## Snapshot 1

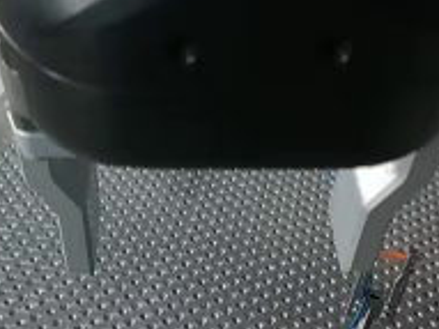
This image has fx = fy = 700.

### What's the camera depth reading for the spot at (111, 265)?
approx. 654 mm

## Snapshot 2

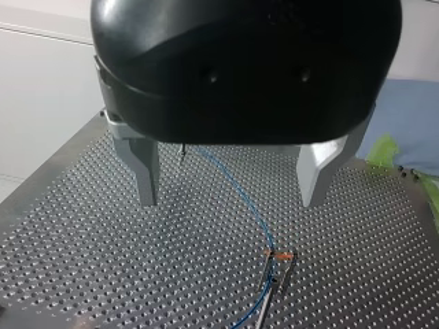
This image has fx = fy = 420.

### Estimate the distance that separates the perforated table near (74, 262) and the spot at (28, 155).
approx. 1356 mm

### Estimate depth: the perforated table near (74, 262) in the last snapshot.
approx. 612 mm

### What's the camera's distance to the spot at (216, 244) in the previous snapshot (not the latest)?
approx. 700 mm

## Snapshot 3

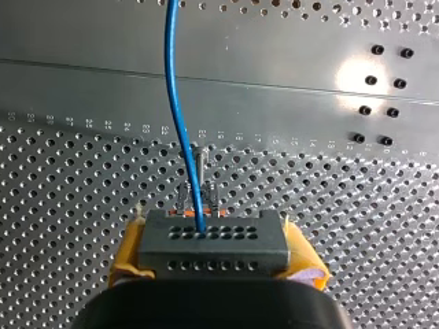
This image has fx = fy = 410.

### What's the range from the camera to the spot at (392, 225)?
approx. 479 mm

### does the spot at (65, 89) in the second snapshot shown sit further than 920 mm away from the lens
yes

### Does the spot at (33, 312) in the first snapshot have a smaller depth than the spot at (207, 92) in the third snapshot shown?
no

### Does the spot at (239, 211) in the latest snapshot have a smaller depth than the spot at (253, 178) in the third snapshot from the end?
yes

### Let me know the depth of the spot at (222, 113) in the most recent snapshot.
approx. 435 mm

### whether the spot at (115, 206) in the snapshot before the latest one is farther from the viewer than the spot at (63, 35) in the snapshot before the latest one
no

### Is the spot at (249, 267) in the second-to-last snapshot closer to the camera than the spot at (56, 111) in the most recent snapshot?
no

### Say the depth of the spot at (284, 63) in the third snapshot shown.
approx. 424 mm

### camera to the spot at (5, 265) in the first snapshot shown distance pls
approx. 635 mm

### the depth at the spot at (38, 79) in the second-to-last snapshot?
approx. 1608 mm

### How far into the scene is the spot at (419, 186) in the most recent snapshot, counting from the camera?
approx. 467 mm

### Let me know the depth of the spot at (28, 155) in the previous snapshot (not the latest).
approx. 1801 mm

